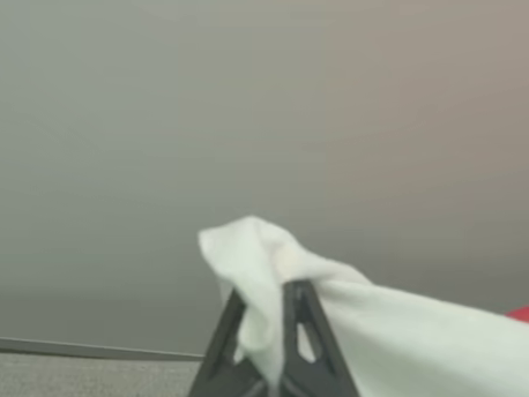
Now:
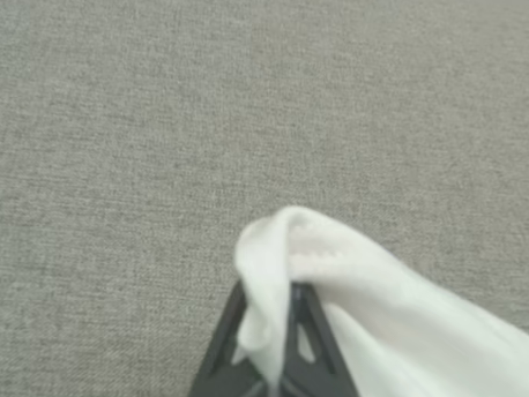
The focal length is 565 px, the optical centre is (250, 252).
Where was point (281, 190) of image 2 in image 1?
out of view
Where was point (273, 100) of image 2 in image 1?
out of view
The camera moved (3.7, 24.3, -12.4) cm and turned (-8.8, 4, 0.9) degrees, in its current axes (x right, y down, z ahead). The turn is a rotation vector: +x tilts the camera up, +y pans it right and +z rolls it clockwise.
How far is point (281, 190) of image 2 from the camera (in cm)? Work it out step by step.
In image 1: out of view, so can't triangulate
Depth by eye ≈ 19.9 cm
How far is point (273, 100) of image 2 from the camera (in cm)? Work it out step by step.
In image 1: out of view, so can't triangulate
Depth by eye ≈ 22.8 cm
